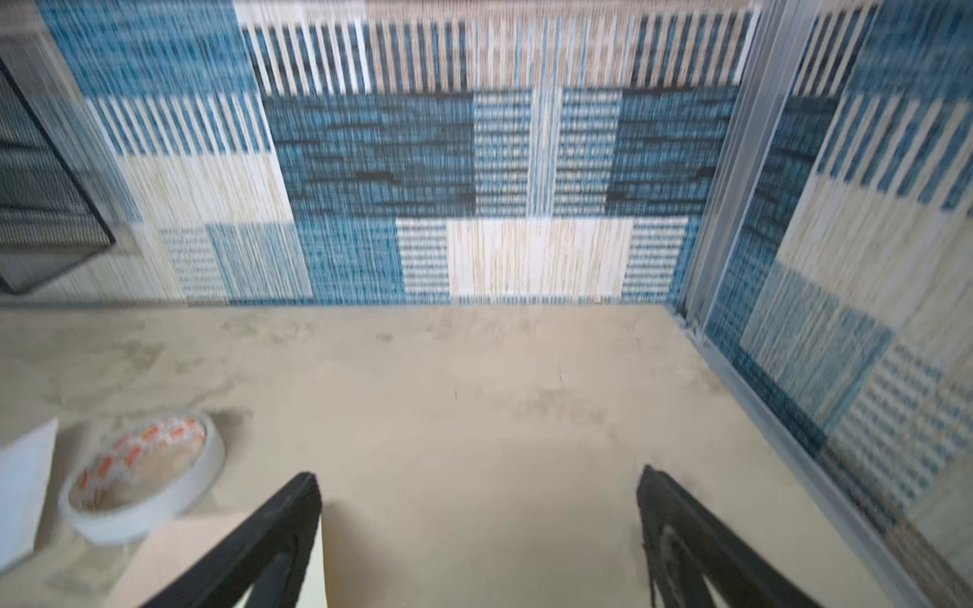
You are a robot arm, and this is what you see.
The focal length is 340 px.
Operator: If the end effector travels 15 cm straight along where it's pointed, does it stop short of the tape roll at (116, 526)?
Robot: No.
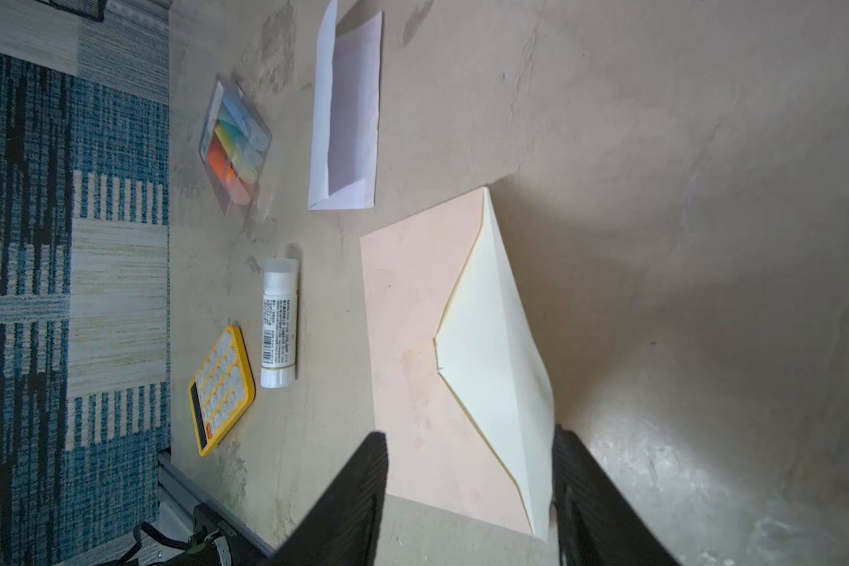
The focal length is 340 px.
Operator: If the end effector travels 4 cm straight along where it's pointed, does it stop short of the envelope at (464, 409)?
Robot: Yes.
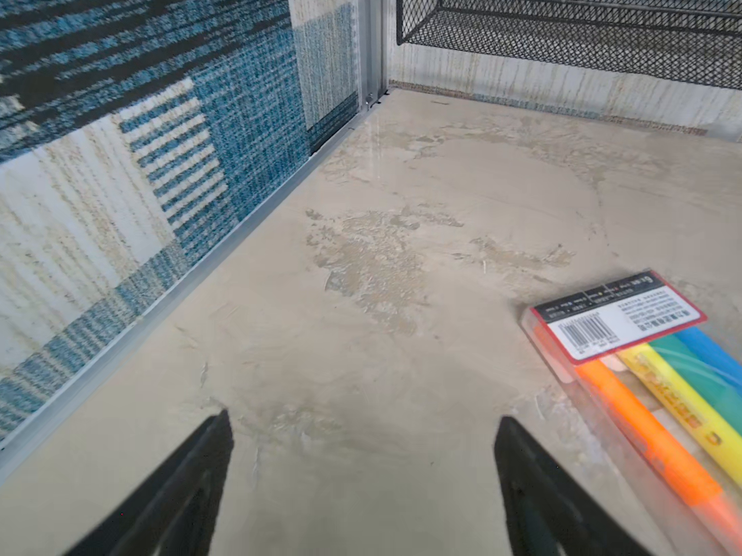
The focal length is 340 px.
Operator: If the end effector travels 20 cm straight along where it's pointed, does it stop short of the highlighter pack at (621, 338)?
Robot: No.
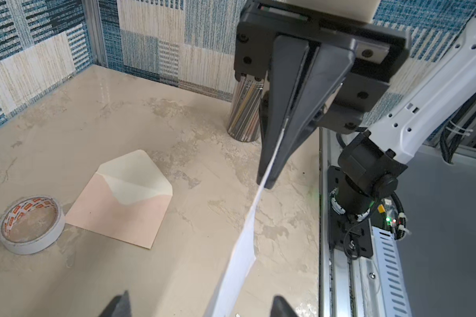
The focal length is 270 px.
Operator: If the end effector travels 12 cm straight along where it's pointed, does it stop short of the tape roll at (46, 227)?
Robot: Yes.
